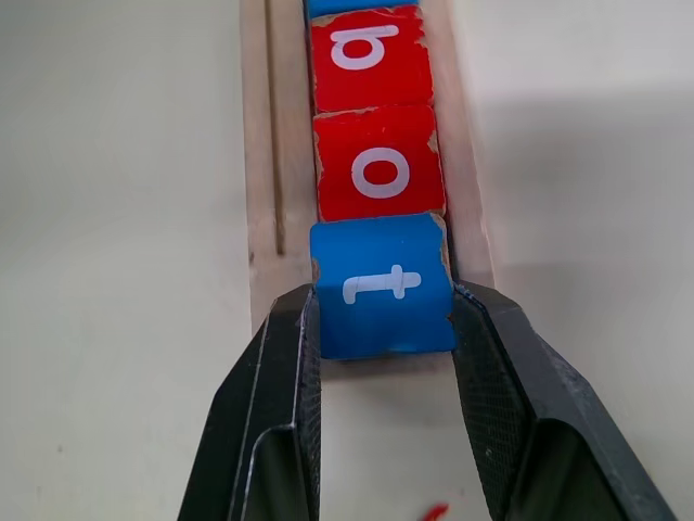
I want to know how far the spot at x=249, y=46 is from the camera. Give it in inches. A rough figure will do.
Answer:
~5in.
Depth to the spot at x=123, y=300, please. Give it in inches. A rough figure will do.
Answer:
~4in.
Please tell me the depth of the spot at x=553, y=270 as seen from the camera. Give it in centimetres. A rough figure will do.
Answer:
~11cm.
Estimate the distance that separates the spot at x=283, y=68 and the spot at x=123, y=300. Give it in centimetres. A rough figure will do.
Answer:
~8cm.
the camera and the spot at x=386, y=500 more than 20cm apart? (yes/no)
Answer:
No.
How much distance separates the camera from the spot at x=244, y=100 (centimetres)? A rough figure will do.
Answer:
~12cm.
